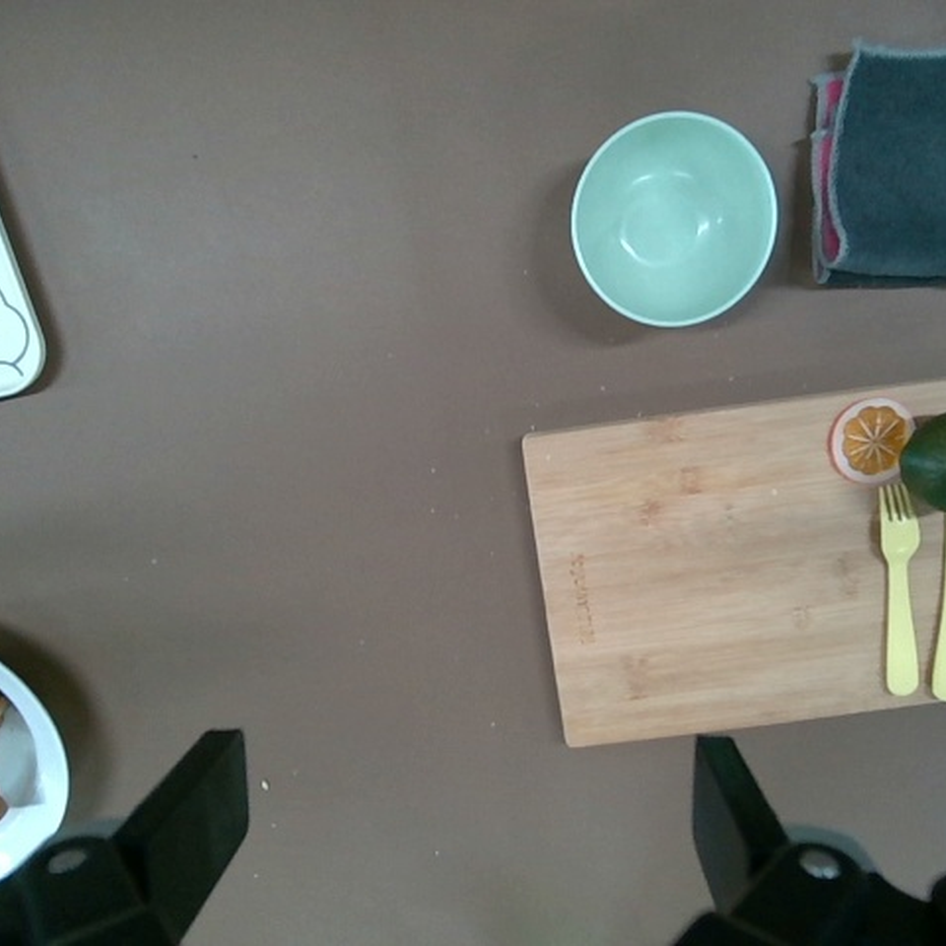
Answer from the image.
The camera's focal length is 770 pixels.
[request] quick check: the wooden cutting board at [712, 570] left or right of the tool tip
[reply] Right
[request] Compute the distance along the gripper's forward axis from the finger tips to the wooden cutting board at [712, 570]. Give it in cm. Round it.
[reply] 37 cm
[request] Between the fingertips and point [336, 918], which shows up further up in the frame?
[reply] The fingertips
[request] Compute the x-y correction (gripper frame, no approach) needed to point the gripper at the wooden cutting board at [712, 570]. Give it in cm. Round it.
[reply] Right: 14 cm, down: 5 cm
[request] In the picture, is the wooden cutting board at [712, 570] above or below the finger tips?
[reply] Above
